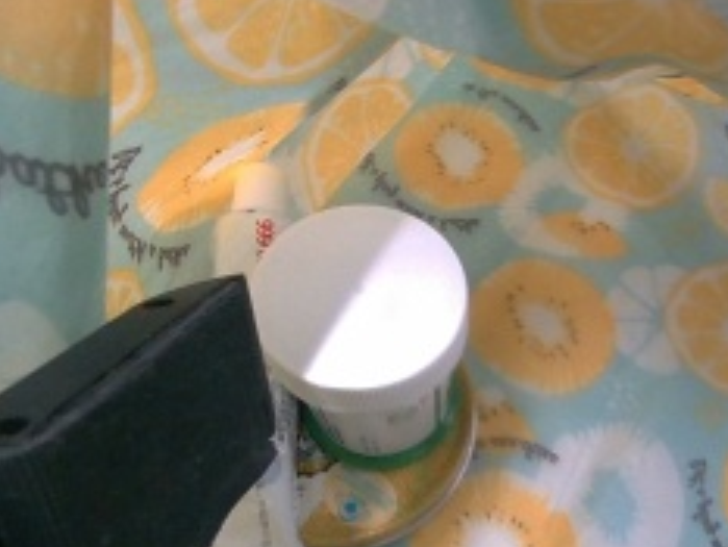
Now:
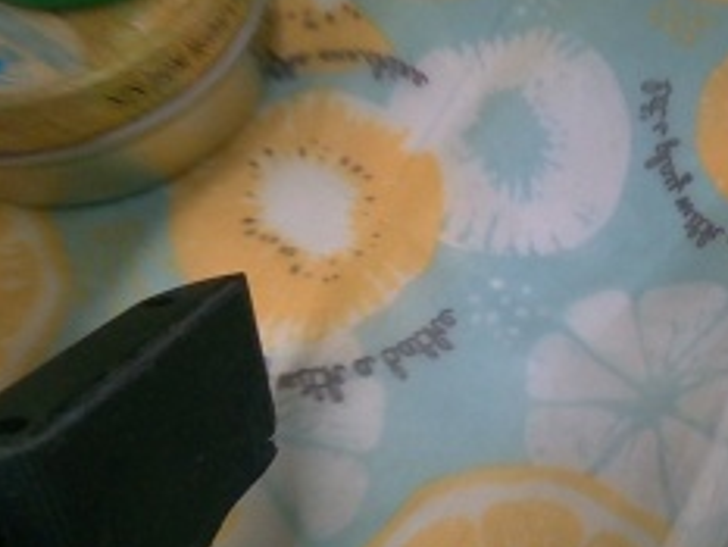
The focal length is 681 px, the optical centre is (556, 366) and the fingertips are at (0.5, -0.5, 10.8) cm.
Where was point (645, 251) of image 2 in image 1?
out of view
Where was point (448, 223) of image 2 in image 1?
out of view
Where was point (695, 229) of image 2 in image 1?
out of view
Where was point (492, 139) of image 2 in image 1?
[603, 506]
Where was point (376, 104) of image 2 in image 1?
[529, 478]
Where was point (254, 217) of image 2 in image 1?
out of view
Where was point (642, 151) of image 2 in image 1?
[690, 509]
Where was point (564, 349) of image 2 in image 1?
out of view
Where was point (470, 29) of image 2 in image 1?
[581, 419]
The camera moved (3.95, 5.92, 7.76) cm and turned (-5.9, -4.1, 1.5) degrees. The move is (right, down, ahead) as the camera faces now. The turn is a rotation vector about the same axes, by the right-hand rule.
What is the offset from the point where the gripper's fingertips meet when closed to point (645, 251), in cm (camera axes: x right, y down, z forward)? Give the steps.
In image 1: out of view, so can't triangulate
Depth by eye: about 11.7 cm
Right of the camera = (x - centre x) * depth / focal length = (645 - 556) * 11.7 / 681 = 1.5 cm
Down from the camera = (y - centre y) * depth / focal length = (251 - 366) * 11.7 / 681 = -2.0 cm
Offset = (right, down, depth) - fingertips = (1.5, -2.0, 11.7) - (0.5, -0.5, 10.8) = (1.0, -1.5, 0.9) cm
Between the fingers? maybe
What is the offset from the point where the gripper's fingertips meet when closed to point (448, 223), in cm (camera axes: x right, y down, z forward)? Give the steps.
In image 1: out of view, so can't triangulate
Depth by eye: about 11.5 cm
Right of the camera = (x - centre x) * depth / focal length = (448 - 556) * 11.5 / 681 = -1.8 cm
Down from the camera = (y - centre y) * depth / focal length = (223 - 366) * 11.5 / 681 = -2.4 cm
Offset = (right, down, depth) - fingertips = (-1.8, -2.4, 11.5) - (0.5, -0.5, 10.8) = (-2.3, -1.9, 0.7) cm
Between the fingers? maybe
